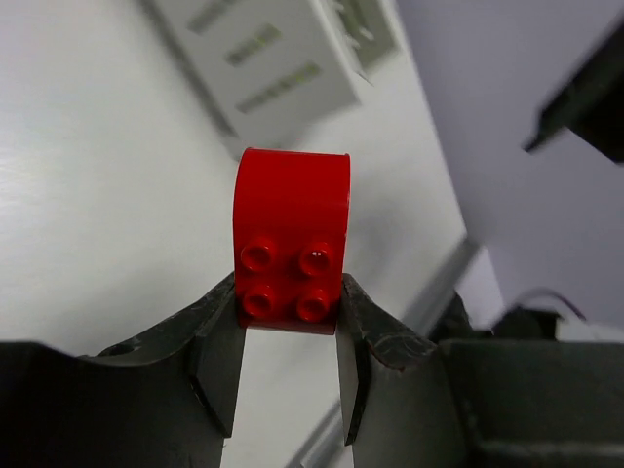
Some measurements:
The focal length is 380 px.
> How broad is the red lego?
roughly 3.1 centimeters
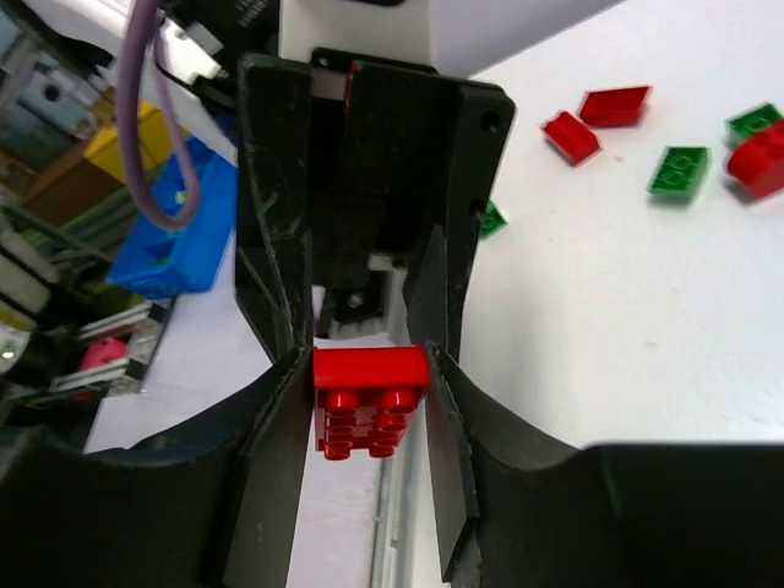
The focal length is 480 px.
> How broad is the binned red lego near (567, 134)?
roughly 3.6 centimeters
